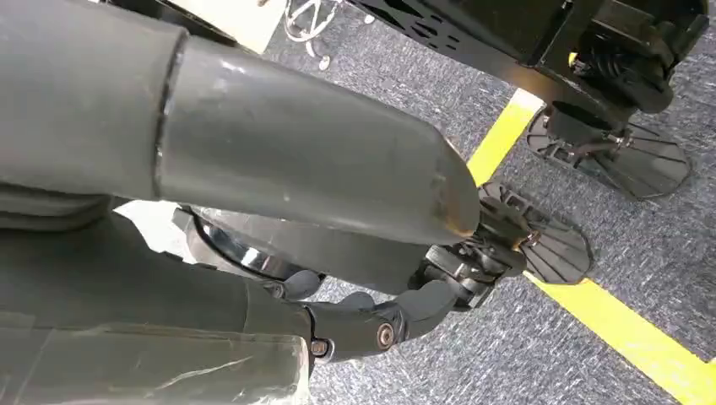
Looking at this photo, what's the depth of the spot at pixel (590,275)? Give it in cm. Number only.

48.6

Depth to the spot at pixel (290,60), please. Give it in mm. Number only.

1021

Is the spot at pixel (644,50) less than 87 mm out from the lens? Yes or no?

no

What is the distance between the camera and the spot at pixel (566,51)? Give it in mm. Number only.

190

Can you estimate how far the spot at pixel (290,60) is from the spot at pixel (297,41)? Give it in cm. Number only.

5.4

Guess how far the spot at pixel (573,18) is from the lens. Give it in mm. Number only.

184

